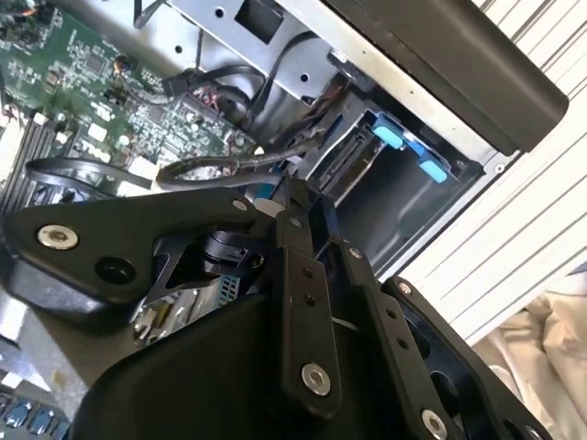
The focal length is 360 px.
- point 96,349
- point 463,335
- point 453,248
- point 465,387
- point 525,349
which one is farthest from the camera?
point 525,349

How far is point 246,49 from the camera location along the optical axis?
0.712 ft

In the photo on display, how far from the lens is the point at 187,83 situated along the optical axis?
279 mm

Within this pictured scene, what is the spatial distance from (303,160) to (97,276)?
0.174m

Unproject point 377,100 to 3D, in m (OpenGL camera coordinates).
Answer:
(0.045, 0.062, -0.189)

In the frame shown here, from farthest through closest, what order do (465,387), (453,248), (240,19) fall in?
1. (453,248)
2. (240,19)
3. (465,387)

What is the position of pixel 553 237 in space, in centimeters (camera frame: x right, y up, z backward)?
(28.8, -2.1, -39.6)

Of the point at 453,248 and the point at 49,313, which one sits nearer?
the point at 49,313

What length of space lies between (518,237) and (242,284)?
1.278 ft

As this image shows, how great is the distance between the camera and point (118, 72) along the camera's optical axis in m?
0.280

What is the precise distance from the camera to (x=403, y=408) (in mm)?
66

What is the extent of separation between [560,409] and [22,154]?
33.53 inches

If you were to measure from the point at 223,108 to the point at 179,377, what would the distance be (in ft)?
0.918

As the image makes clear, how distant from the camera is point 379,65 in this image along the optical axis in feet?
0.513

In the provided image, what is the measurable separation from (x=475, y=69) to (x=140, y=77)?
25.4 cm

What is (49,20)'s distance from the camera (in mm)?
276

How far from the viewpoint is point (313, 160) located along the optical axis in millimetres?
212

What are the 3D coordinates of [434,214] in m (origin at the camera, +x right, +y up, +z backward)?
(0.080, 0.002, -0.204)

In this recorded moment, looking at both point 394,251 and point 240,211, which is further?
point 394,251

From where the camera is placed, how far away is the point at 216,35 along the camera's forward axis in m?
0.213

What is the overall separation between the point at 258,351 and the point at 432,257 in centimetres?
37.6

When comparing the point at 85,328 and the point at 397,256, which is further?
the point at 397,256

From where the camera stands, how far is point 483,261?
414mm
